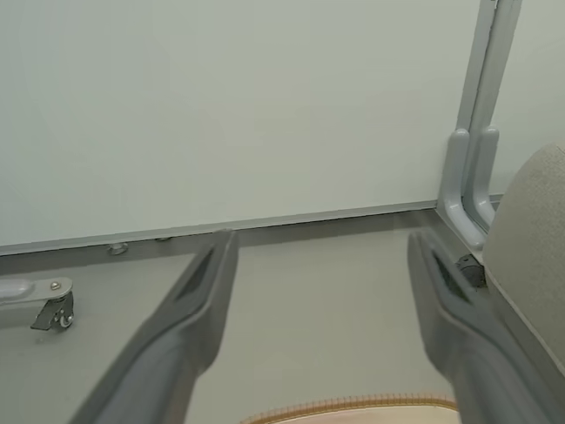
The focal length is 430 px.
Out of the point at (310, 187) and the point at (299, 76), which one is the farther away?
the point at (310, 187)

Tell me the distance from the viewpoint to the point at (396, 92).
29.1 inches

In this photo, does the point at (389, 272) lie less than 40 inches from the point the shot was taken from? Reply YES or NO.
YES

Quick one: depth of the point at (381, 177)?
32.6 inches

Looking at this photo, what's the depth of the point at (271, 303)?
29.7 inches

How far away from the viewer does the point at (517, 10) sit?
27.4 inches

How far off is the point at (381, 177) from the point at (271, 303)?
12.7 inches

